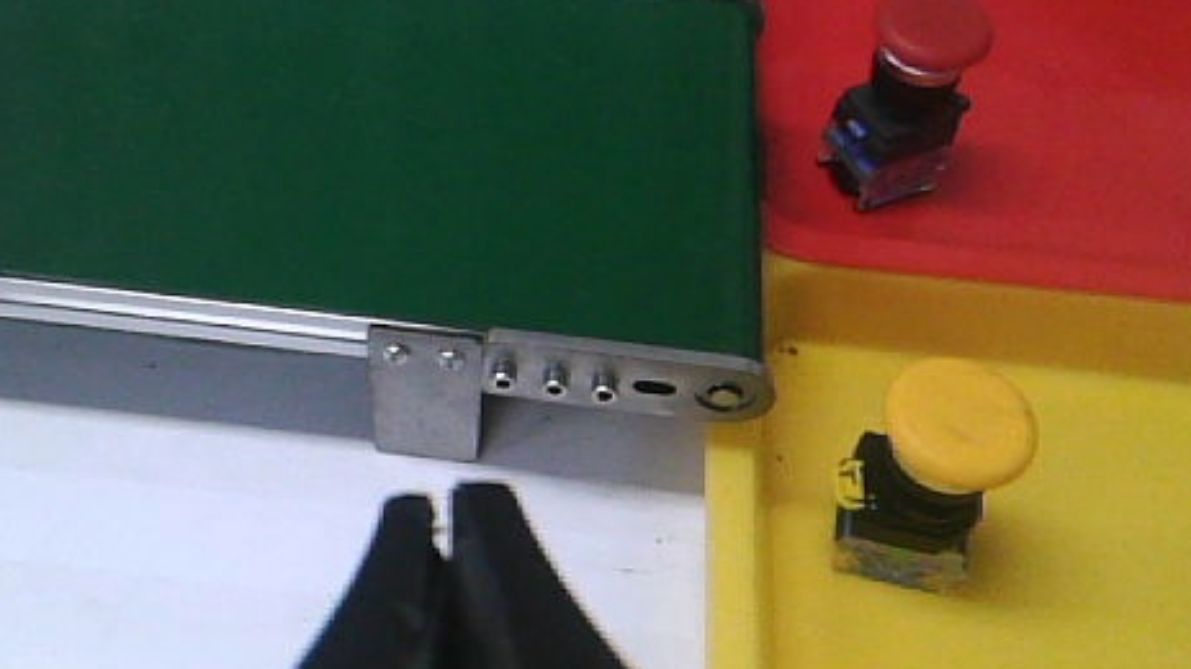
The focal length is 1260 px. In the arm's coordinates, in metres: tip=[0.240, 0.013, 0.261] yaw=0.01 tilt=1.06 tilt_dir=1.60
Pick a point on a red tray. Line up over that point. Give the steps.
Red tray: pixel (1143, 207)
Going straight down, the gripper lands: below the image
Error right in the image ~ 0.242 m
Error up in the image ~ 0.260 m
Image right, in the arm's axes = (cos(yaw), sin(yaw)) = (cos(0.01), sin(0.01)) = (1.000, 0.010)
Image up, in the arm's axes = (-sin(yaw), cos(yaw)) = (-0.010, 1.000)
Move = error right * image right + error up * image up = 0.242 * (1.000, 0.010) + 0.260 * (-0.010, 1.000) = (0.239, 0.262) m
New position = tip + move = (0.240, 0.013) + (0.239, 0.262) = (0.479, 0.275) m
Distance to move = sqrt(0.239**2 + 0.262**2) = 0.355 m
Lined up already (within 0.02 m)? 0.355 >= 0.02, so no
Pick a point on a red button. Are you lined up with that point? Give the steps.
Red button: pixel (911, 81)
Going straight down, the gripper lands: below the image
Error right in the image ~ 0.145 m
Error up in the image ~ 0.261 m
Image right, in the arm's axes = (cos(yaw), sin(yaw)) = (cos(0.01), sin(0.01)) = (1.000, 0.010)
Image up, in the arm's axes = (-sin(yaw), cos(yaw)) = (-0.010, 1.000)
Move = error right * image right + error up * image up = 0.145 * (1.000, 0.010) + 0.261 * (-0.010, 1.000) = (0.142, 0.262) m
New position = tip + move = (0.240, 0.013) + (0.142, 0.262) = (0.382, 0.275) m
Distance to move = sqrt(0.142**2 + 0.262**2) = 0.298 m
Lined up (within 0.02 m)? 0.298 >= 0.02, so no
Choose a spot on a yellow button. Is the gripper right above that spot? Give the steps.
Yellow button: pixel (942, 461)
Going straight down, the gripper lands: below the image
Error right in the image ~ 0.116 m
Error up in the image ~ 0.115 m
Image right, in the arm's axes = (cos(yaw), sin(yaw)) = (cos(0.01), sin(0.01)) = (1.000, 0.010)
Image up, in the arm's axes = (-sin(yaw), cos(yaw)) = (-0.010, 1.000)
Move = error right * image right + error up * image up = 0.116 * (1.000, 0.010) + 0.115 * (-0.010, 1.000) = (0.115, 0.116) m
New position = tip + move = (0.240, 0.013) + (0.115, 0.116) = (0.355, 0.129) m
Distance to move = sqrt(0.115**2 + 0.116**2) = 0.163 m
Lined up (within 0.02 m)? 0.163 >= 0.02, so no
